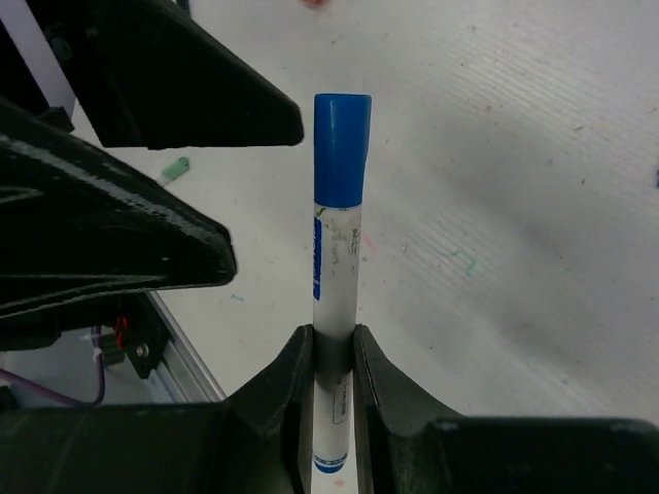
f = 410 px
I'm trying to tell which is farther from the camera, the pen seen at (335, 278) or the spot at pixel (527, 93). Answer: the spot at pixel (527, 93)
For my depth test, please say which of the spot at pixel (297, 213) and the spot at pixel (575, 172) is the farther object. Answer: the spot at pixel (297, 213)
does the camera sit more than 3 inches from the spot at pixel (540, 307) Answer: yep
How far does the camera sit from the spot at pixel (298, 126)? Answer: 5 inches
What's the depth of the spot at pixel (144, 78) in this frame? Answer: 5 inches
Say whether the spot at pixel (65, 446) is located less than 0.8 inches from the camera that shot this. Answer: nope
